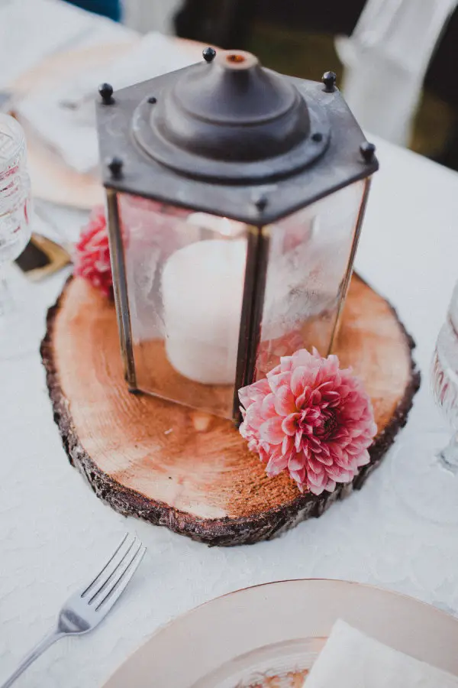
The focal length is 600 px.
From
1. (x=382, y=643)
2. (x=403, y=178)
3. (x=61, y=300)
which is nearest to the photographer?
(x=382, y=643)

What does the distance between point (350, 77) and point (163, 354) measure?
4.55 feet

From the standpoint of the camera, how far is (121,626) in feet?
1.61

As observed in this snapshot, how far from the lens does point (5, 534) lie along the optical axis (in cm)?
54

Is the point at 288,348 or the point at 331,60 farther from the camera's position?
the point at 331,60

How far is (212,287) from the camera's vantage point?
0.49 m

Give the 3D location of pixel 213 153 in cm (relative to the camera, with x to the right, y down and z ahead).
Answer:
(-1, -14, 44)

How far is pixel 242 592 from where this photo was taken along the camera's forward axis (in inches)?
17.9

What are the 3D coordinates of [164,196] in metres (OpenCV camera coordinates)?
(-0.05, -0.10, 0.42)

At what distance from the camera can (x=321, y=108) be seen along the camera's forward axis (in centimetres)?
50

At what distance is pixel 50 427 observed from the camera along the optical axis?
0.62m

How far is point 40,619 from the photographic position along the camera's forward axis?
1.61 ft

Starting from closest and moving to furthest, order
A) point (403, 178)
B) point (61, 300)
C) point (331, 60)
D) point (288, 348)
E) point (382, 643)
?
point (382, 643), point (288, 348), point (61, 300), point (403, 178), point (331, 60)

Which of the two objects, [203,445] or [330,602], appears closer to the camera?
[330,602]

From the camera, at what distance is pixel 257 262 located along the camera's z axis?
17.5 inches

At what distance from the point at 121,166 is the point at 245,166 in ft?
0.29

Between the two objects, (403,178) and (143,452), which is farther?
(403,178)

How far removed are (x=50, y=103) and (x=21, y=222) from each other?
1.09 ft

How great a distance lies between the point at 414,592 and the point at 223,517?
0.60 ft

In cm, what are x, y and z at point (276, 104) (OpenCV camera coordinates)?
(4, -18, 45)

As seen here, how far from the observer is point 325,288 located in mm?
535

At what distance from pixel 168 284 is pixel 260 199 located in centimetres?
14

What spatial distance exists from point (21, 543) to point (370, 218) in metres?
0.62
